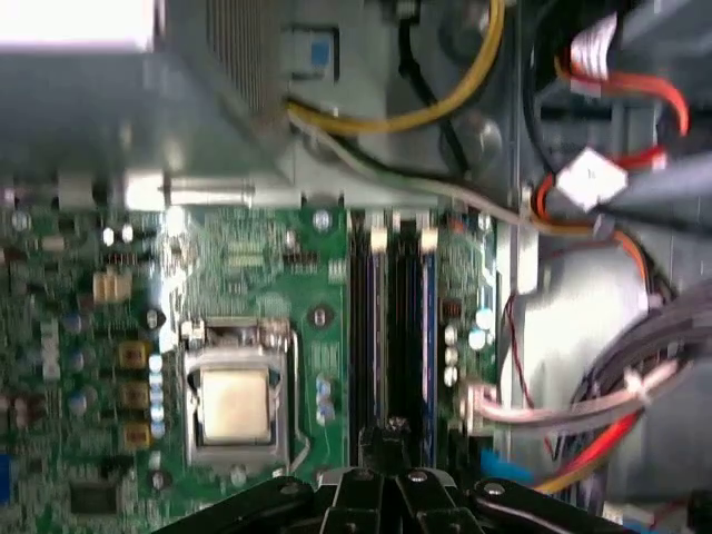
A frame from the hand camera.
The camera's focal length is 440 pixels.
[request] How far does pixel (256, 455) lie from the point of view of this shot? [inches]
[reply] 7.8 inches
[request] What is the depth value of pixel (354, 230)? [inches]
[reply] 7.7 inches
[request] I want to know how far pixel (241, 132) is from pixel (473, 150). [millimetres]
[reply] 136 millimetres
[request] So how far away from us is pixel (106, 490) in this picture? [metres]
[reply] 0.200 metres
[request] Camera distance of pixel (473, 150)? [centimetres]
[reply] 20.7 centimetres
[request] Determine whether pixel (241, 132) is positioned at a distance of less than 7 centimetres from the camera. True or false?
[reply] False
